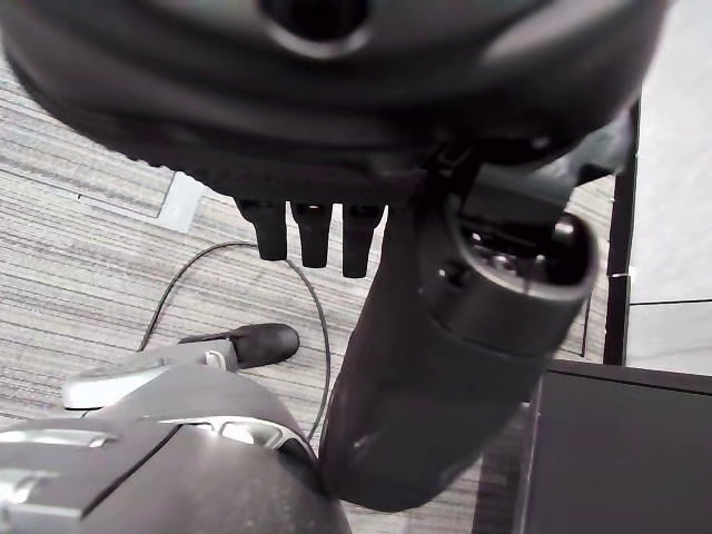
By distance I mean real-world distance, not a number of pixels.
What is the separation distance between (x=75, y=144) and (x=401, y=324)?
689 mm

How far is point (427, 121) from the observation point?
4.4 cm

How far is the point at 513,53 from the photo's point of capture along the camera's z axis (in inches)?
1.45

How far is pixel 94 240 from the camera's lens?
52.4 centimetres

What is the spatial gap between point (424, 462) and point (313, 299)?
21.03 inches

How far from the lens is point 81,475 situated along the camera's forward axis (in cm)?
7.6

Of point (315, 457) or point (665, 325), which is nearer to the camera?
point (315, 457)

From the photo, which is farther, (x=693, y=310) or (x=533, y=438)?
(x=693, y=310)

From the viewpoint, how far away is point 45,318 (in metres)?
0.490

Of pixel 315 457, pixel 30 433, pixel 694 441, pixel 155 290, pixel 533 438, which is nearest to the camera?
pixel 30 433

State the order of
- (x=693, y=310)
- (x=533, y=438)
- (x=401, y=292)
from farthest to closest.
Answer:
(x=693, y=310), (x=533, y=438), (x=401, y=292)

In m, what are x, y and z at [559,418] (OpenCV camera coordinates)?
(0.255, 0.178, 0.427)

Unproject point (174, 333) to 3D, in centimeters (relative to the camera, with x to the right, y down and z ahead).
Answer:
(-29.7, 8.9, 54.4)

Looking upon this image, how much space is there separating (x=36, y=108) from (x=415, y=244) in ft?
2.416

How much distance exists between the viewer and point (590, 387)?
40.2cm

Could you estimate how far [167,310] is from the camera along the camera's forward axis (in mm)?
545

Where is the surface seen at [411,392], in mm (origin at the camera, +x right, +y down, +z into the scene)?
(11, 23, 67)

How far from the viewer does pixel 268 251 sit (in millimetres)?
150

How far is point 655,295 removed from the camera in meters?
0.810

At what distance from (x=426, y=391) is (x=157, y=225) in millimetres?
611

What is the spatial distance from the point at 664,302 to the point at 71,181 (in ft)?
3.985

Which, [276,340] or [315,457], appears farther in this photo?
[276,340]

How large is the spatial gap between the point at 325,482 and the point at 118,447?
6.0 cm
